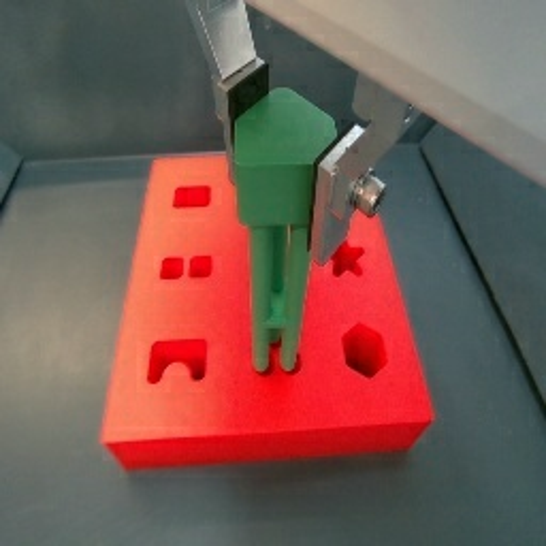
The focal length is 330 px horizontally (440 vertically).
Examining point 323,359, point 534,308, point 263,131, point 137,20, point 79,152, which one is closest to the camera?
point 263,131

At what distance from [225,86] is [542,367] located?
32.8 cm

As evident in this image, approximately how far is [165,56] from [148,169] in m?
0.105

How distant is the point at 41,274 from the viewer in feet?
1.123

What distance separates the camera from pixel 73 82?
0.385 meters

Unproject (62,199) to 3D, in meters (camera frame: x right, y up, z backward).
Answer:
(-0.245, 0.066, -0.396)

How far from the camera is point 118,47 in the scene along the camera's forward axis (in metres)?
0.372

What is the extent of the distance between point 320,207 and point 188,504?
208 mm

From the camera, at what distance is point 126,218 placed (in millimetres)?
383

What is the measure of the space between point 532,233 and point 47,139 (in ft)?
1.808

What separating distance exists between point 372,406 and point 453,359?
0.125 metres

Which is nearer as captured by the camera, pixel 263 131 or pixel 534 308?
pixel 263 131

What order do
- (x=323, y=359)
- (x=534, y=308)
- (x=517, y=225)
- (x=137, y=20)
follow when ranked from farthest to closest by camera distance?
(x=137, y=20), (x=517, y=225), (x=534, y=308), (x=323, y=359)

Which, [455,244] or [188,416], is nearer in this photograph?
[188,416]

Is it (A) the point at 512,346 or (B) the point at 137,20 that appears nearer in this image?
(A) the point at 512,346

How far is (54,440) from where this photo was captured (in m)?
0.264

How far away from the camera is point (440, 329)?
0.324 metres

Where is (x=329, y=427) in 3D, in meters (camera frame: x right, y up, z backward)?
(0.043, -0.079, -0.226)

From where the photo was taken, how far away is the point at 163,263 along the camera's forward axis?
292mm

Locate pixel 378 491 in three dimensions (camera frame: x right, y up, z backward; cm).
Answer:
(8.5, -12.6, -25.3)

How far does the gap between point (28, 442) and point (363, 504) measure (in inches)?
10.41

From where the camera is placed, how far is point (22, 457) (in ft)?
0.844

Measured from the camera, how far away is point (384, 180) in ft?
1.410
